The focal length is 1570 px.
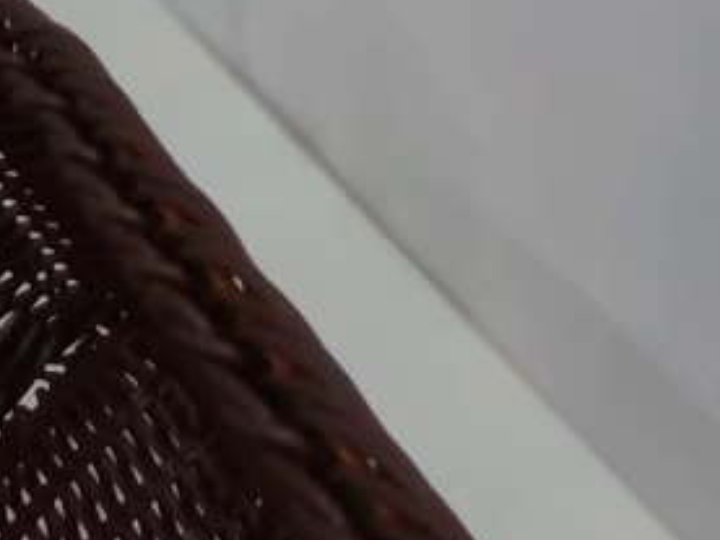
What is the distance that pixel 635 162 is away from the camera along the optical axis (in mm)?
433

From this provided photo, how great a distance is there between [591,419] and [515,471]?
0.031m

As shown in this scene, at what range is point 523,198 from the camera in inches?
19.78

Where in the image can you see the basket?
(131,434)

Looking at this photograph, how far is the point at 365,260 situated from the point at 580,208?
6.41 inches

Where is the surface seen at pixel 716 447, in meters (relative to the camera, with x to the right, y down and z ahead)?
(0.096, 0.048, 0.446)

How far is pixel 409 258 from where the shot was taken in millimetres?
614

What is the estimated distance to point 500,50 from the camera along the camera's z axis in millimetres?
481

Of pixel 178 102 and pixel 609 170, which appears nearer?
pixel 609 170

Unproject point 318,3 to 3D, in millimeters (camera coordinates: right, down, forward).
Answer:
(-16, -103, 603)

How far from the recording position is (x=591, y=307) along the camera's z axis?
1.593 feet

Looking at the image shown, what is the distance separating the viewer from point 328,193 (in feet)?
2.152

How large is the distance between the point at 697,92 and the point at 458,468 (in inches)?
7.03

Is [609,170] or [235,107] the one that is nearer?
[609,170]

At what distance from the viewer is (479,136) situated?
0.515 meters

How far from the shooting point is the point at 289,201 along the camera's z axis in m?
0.654

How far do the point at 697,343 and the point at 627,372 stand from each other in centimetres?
4.6
